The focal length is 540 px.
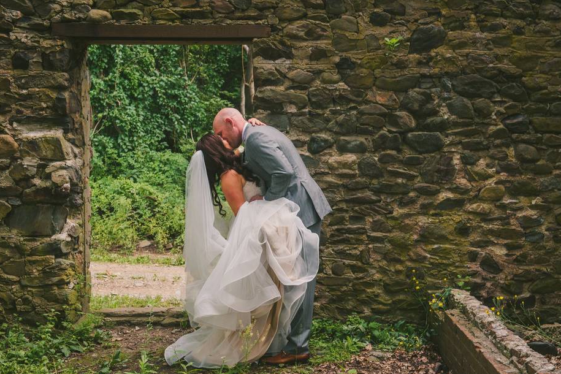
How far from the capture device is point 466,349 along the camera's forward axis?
366 cm

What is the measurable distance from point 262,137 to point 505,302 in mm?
2693

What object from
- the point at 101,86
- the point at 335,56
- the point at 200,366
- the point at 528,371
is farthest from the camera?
the point at 101,86

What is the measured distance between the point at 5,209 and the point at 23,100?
97 centimetres

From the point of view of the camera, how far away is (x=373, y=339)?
15.5 feet

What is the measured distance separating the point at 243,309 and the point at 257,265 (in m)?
0.33

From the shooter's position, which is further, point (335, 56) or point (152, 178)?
point (152, 178)

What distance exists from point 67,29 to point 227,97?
875 cm

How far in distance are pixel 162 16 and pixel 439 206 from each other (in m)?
2.97

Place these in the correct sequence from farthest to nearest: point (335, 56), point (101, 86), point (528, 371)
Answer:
point (101, 86)
point (335, 56)
point (528, 371)

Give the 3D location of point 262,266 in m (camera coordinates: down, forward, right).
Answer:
(0.59, 4.01, -0.14)

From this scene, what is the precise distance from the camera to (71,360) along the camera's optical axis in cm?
434

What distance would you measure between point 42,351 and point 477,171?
157 inches

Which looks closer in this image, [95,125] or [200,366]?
[200,366]

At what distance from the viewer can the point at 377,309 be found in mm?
4895

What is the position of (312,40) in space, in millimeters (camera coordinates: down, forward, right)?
(-1306, 4803, 284)

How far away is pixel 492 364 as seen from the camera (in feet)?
10.3

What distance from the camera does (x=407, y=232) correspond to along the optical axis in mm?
4875

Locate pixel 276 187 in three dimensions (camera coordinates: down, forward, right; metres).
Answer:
(0.00, 4.14, -0.03)

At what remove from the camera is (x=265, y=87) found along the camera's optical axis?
4823mm

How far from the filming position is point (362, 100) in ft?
15.9

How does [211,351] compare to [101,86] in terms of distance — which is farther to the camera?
[101,86]

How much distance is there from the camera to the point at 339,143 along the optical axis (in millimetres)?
4855
